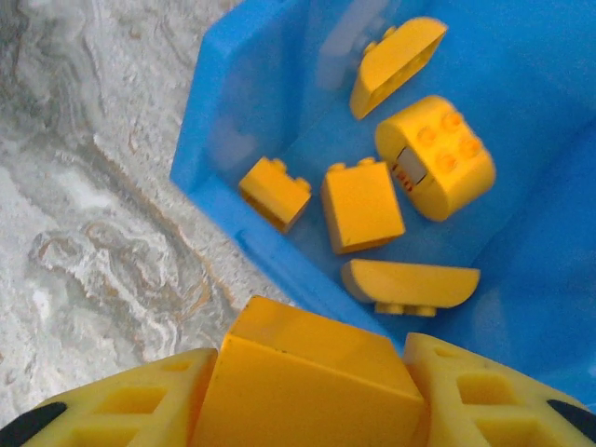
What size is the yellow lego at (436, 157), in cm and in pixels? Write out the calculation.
Actual size ≈ 5.9 cm
Opposite edges: (404, 110), (468, 203)
Size in pixels = √((468 − 404)² + (203 − 110)²) = 113 px
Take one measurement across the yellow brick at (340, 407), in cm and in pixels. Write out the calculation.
Actual size ≈ 3.9 cm
Opposite edges: (215, 368), (413, 430)
Size in pixels = √((413 − 215)² + (430 − 368)²) = 207 px
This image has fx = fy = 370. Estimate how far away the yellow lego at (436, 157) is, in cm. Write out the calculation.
Distance = focal length × actual size ÷ size in pixels = 370 × 5.9 ÷ 113 = 19.3 cm
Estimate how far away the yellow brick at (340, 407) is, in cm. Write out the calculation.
Distance = focal length × actual size ÷ size in pixels = 370 × 3.9 ÷ 207 = 7.0 cm
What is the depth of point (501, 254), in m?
0.187
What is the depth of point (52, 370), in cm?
18.6
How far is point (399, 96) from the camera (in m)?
0.231
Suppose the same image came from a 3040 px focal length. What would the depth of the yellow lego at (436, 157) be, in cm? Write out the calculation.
Distance = focal length × actual size ÷ size in pixels = 3040 × 5.9 ÷ 113 = 158.7 cm
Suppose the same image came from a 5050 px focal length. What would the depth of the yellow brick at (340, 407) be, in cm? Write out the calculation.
Distance = focal length × actual size ÷ size in pixels = 5050 × 3.9 ÷ 207 = 95.1 cm
